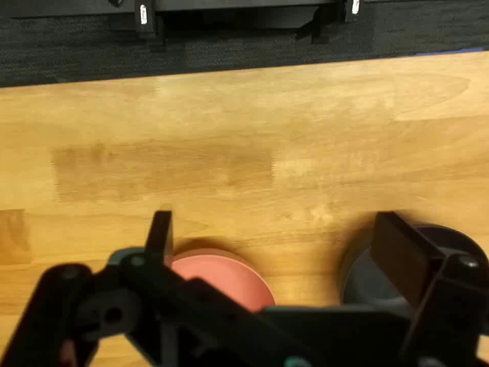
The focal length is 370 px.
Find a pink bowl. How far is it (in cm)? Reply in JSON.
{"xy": [226, 277], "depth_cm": 49.5}
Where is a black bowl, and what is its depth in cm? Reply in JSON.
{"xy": [365, 287], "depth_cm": 49.3}
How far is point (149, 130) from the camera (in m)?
0.45
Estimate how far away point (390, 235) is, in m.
0.14
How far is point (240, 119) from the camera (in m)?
0.45
